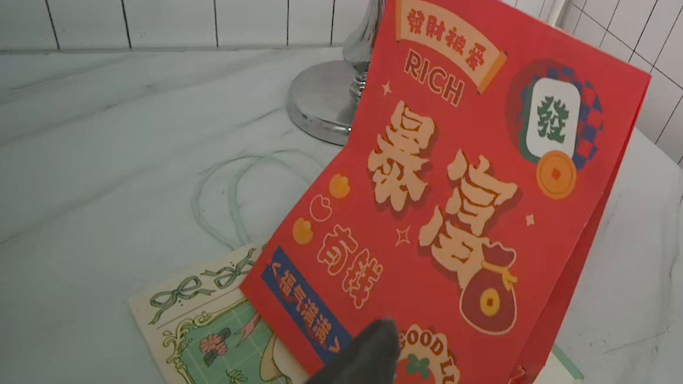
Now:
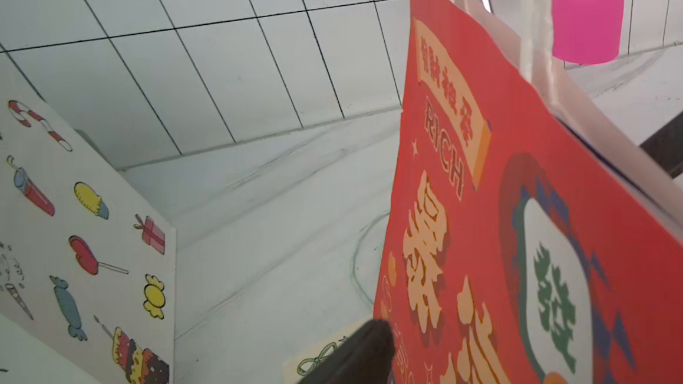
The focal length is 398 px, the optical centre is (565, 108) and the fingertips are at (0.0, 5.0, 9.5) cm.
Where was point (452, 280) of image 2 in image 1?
[441, 160]
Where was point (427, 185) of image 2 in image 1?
[405, 109]
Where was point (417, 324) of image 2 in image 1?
[388, 209]
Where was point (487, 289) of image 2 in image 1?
[485, 146]
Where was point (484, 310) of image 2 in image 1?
[480, 160]
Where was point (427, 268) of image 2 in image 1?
[405, 166]
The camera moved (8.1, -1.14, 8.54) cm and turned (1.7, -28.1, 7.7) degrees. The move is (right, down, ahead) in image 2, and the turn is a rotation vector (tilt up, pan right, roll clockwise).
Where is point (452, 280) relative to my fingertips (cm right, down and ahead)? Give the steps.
In image 1: (441, 160)
Lens distortion: small
Without the rotation = (441, 160) rotated by (-1.7, 28.1, -7.7) degrees = (649, 174)
Parallax in x = 649 - 452 = 197 px
Pixels from centre = 649 - 565 = 84 px
Depth = (focal length * move right - pixels from centre * move ahead) / parallax = (398 * 8.1 - 84 * 8.54) / 197 = (3223.8 - 717.36) / 197 = 2506.44 / 197 = 12.7 cm
Right of the camera ~ -3.7 cm
Down from the camera ~ 5.2 cm
Offset = (right, down, depth) - fingertips = (-3.7, 5.2, 12.7) - (0.0, 5.0, 9.5) = (-3.7, 0.2, 3.2) cm
Between the fingers? no
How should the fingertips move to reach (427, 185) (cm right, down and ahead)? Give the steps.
In image 1: (405, 109)
Lens distortion: small
Without the rotation = (405, 109) rotated by (-1.7, 28.1, -7.7) degrees = (610, 128)
Parallax in x = 610 - 427 = 183 px
Pixels from centre = 610 - 565 = 45 px
Depth = (focal length * move right - pixels from centre * move ahead) / parallax = (398 * 8.1 - 45 * 8.54) / 183 = (3223.8 - 384.3) / 183 = 2839.5 / 183 = 15.5 cm
Right of the camera ~ -5.4 cm
Down from the camera ~ 2.8 cm
Offset = (right, down, depth) - fingertips = (-5.4, 2.8, 15.5) - (0.0, 5.0, 9.5) = (-5.4, -2.2, 6.0) cm
Between the fingers? no
